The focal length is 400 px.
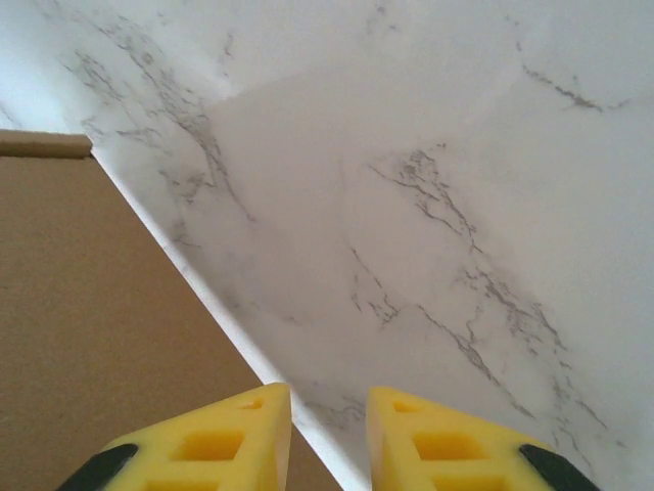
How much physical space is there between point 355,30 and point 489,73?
0.121 ft

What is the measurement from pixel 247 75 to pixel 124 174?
9.1 centimetres

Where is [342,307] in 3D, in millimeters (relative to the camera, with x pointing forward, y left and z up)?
(144, -6, -21)

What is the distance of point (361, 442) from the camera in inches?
6.55

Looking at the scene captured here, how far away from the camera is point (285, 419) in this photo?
0.08 metres

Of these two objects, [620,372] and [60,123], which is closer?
[620,372]

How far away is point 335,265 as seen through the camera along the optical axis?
139mm

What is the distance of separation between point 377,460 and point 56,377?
3.28 inches

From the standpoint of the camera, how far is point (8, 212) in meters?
0.12

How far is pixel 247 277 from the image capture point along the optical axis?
0.542 feet

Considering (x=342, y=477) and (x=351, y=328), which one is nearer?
(x=351, y=328)

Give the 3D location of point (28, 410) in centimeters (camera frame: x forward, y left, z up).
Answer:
(9.4, 7.0, -3.8)

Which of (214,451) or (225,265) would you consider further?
(225,265)

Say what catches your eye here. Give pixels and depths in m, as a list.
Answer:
- brown panel [93,327]: 0.116 m

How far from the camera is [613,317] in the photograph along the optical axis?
98 mm

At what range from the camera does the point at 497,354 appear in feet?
0.39

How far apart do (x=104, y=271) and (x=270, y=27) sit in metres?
0.09

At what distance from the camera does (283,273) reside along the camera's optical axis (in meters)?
0.15
